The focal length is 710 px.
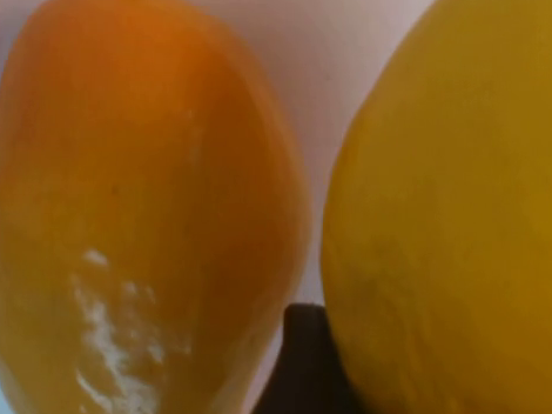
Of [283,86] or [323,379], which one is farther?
[283,86]

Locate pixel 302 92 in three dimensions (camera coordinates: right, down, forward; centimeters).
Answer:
(0.7, -2.8, 17.6)

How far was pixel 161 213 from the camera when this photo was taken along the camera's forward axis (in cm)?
13.4

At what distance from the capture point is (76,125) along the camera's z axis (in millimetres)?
136

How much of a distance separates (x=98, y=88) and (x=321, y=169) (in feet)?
0.218

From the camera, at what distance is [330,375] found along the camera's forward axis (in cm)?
8.5

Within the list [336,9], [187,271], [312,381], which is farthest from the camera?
[336,9]

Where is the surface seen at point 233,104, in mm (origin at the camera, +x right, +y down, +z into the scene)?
(-9, -20, 141)

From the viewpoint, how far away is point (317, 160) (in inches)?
7.18

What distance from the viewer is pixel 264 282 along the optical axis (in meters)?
0.140

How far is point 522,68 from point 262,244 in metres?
0.075

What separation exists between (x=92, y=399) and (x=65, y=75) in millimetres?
63

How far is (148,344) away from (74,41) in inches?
2.43

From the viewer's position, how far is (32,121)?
0.446ft

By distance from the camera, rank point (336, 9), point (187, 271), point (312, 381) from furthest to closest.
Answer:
point (336, 9)
point (187, 271)
point (312, 381)

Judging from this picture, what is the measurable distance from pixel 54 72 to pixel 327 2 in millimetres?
66

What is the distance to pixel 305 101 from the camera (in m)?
0.177

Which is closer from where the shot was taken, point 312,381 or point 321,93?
point 312,381

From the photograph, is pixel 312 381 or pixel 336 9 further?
pixel 336 9

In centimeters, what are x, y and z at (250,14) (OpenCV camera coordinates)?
(-0.6, -4.6, 17.0)

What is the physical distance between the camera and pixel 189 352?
0.134 meters

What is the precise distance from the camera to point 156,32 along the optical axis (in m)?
0.144

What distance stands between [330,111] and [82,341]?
0.277 ft
